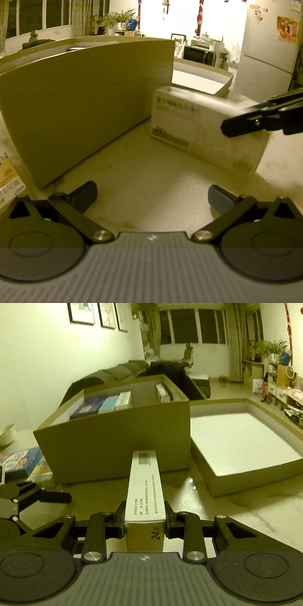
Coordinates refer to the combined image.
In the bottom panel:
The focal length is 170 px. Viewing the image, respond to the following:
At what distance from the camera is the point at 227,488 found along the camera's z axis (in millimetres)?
216

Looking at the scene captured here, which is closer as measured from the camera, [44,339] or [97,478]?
[97,478]

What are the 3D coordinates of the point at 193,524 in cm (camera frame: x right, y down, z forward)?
(2.2, 3.5, 8.1)

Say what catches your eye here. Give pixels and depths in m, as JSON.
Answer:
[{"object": "marbled worktop", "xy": [283, 512], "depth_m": 0.180}, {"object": "dark sofa", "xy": [119, 372], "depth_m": 1.956}]

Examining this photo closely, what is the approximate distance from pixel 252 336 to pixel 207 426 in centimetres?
471.8

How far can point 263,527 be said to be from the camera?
17.1cm

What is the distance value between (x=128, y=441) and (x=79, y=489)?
124 mm

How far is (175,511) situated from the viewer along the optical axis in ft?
0.719

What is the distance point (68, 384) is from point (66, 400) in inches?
9.86

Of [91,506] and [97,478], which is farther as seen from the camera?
[97,478]

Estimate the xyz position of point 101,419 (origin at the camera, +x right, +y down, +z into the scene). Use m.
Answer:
(-0.067, -0.048, 0.227)

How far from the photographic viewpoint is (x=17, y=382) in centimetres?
76.4

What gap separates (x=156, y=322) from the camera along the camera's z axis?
3591mm

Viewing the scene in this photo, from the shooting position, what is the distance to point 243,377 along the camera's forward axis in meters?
3.854

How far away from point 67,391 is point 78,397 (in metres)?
0.898

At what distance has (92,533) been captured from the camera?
7.1cm

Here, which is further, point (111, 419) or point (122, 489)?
point (122, 489)

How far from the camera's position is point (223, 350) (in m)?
3.708
